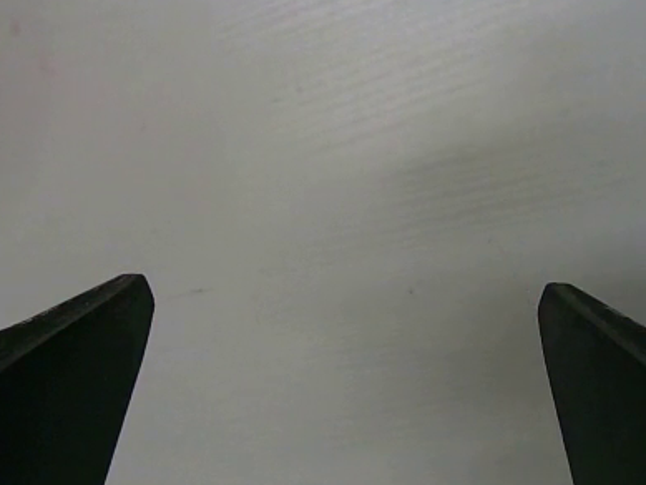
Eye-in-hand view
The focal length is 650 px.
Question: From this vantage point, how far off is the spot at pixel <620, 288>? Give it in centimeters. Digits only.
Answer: 25.7

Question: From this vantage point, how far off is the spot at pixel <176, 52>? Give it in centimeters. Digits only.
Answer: 29.2

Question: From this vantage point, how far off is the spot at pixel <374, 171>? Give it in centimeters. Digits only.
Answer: 27.7

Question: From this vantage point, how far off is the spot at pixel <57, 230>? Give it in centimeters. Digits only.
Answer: 33.5

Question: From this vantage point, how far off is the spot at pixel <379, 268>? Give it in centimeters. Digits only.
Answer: 28.7

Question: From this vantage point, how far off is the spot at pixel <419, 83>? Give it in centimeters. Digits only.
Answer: 26.2

